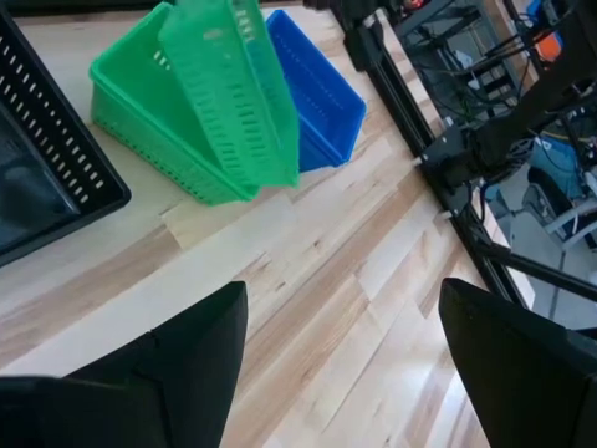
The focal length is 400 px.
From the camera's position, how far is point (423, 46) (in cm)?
268.7

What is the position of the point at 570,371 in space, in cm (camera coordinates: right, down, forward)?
(4.2, 2.3, 6.0)

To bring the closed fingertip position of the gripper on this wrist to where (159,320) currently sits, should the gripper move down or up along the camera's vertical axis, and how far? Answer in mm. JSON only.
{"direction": "down", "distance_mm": 56}

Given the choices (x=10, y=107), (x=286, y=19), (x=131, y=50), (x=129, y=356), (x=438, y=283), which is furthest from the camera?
(x=438, y=283)

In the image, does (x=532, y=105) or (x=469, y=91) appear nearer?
(x=532, y=105)

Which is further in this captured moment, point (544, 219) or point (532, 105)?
point (544, 219)

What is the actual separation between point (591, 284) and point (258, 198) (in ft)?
1.888

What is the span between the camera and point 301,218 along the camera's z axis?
46.4 cm

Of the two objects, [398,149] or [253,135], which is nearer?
[253,135]

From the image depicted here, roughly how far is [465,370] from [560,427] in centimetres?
2.9

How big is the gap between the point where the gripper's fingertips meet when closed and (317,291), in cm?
33.9

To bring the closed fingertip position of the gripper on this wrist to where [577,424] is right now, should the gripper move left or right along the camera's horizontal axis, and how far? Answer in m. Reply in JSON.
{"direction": "right", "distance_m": 0.030}

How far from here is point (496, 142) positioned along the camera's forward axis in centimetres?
61.0

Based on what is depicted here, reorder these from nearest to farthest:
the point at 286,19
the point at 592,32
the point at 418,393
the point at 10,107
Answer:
the point at 10,107 → the point at 592,32 → the point at 286,19 → the point at 418,393

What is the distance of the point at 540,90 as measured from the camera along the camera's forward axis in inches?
19.75

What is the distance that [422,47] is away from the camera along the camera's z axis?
2.676 m

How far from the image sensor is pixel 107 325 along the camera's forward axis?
29.4 centimetres

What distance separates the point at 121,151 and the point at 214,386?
312 millimetres

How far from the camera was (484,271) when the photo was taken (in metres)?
0.726

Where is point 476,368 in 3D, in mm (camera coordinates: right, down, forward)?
(39, 32, 87)

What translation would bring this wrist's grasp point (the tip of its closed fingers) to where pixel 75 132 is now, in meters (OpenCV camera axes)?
(-0.161, -0.081, 0.161)

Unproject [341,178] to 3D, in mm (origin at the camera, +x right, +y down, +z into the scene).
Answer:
(57, -61, 539)

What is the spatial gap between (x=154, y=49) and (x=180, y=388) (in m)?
0.359

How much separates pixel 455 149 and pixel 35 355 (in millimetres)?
705

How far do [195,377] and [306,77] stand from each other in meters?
0.482

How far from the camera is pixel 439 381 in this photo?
542 millimetres

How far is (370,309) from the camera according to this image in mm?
494
